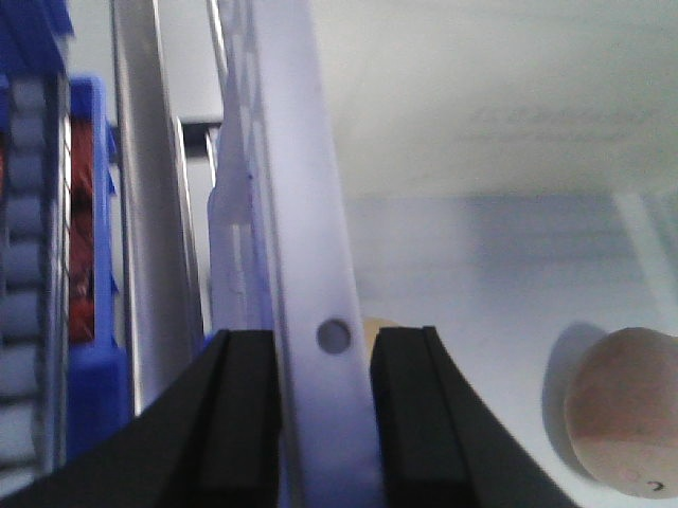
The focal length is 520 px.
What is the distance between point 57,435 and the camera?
0.902 feet

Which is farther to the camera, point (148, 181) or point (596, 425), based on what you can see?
point (148, 181)

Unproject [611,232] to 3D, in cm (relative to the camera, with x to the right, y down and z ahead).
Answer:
(20.9, 0.1, 38.8)

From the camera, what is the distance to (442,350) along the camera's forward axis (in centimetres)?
9.6

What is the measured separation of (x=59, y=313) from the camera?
0.312 meters

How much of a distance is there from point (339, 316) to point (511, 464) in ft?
0.117

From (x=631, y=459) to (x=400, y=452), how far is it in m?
0.255

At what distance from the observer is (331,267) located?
0.096 meters

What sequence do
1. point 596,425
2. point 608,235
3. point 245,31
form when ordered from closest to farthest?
point 245,31
point 596,425
point 608,235

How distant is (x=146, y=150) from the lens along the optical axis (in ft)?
1.124

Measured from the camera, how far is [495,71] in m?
0.248

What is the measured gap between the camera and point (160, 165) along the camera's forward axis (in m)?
0.341

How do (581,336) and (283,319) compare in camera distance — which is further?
(581,336)

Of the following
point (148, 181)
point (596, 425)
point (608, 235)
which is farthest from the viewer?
point (608, 235)

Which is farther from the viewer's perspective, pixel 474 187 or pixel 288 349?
pixel 474 187

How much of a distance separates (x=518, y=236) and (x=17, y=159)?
0.350m

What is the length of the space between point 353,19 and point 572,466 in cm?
27.6

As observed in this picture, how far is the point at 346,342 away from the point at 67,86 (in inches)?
15.50

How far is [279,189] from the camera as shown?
0.331 ft

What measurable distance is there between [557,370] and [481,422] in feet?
0.951

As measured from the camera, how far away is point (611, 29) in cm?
23.8

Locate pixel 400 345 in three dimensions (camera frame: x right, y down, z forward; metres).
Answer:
(0.013, 0.021, 0.095)

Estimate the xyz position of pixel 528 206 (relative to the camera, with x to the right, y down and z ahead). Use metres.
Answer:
(0.145, -0.017, 0.379)
